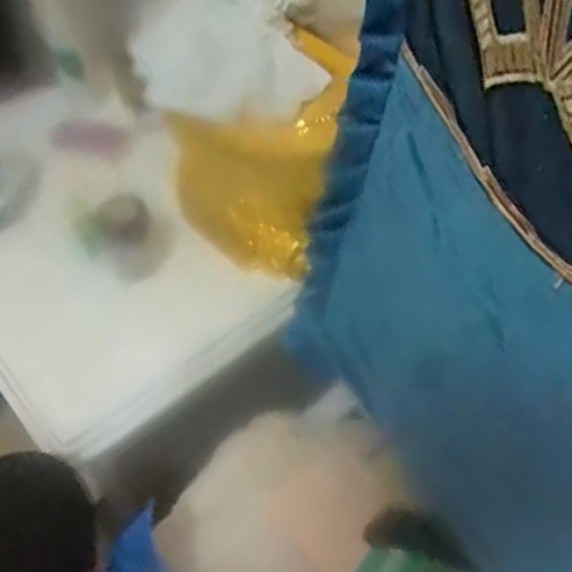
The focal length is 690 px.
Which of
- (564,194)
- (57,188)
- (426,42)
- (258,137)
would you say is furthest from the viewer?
(57,188)

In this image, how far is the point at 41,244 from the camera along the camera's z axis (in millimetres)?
740

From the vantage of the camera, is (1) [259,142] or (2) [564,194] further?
(1) [259,142]

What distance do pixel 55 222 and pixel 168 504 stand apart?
31.5 cm

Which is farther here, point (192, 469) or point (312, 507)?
point (192, 469)

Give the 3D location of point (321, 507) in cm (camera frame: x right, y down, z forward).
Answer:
(2.9, 17.5, 55.3)

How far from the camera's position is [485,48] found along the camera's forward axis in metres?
0.298

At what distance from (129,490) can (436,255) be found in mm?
380

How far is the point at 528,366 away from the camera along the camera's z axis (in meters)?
0.332

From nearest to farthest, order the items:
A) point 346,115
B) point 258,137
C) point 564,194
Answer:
point 564,194 < point 346,115 < point 258,137

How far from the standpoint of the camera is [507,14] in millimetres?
281

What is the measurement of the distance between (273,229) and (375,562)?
1.028ft

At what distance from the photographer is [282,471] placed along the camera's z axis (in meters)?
0.571

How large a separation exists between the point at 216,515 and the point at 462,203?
365 millimetres

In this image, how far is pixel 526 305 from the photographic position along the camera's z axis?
12.33 inches

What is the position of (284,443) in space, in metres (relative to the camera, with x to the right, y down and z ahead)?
(-0.001, 0.134, 0.592)

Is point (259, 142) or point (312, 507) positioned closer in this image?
point (312, 507)

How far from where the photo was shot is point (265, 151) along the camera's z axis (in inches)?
24.31

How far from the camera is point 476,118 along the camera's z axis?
0.322 meters

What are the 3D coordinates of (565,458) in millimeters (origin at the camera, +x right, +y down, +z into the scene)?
(139, 86, 344)

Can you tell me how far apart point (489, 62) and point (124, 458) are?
1.485 feet

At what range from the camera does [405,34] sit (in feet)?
1.228

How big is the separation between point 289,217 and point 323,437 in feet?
0.706
